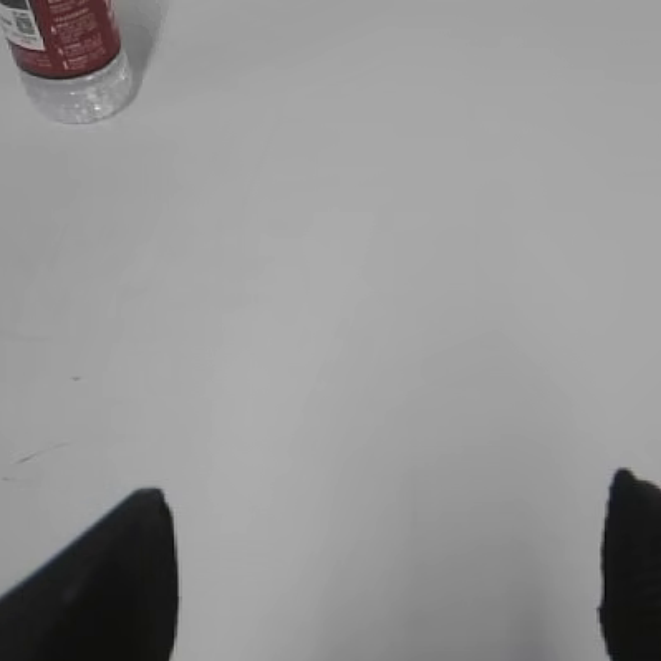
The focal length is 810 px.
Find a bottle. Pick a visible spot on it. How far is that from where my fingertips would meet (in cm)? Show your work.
Where the fingertips would meet: at (390, 538), depth: about 12.1 cm
Bottle: at (65, 42), depth: about 45.3 cm
Forward = object depth - fingertip depth = 45.3 - 12.1 = 33.2 cm
Right of the fingertips: about -18.3 cm
Down from the fingertips: about -20.5 cm
Distance = sqrt(forward^2 + right^2 + down^2) = sqrt(33.2^2 + (-18.3)^2 + (-20.5)^2) = 43.1 cm
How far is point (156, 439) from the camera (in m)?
0.379
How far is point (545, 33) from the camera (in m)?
0.576
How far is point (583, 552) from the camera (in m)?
0.357
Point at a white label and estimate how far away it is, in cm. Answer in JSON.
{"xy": [24, 28], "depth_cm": 44.4}
